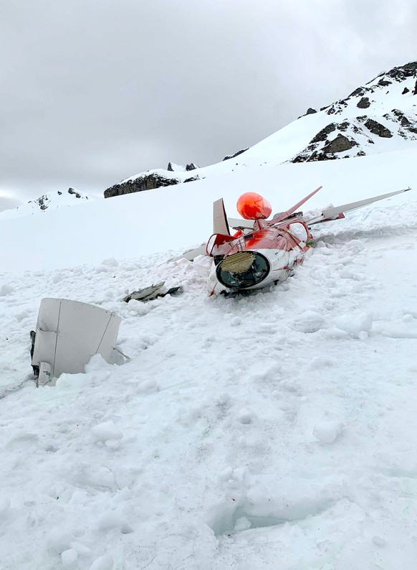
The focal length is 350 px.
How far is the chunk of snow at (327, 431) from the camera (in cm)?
234.0
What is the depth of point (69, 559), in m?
1.635
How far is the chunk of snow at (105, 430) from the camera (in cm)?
250.0
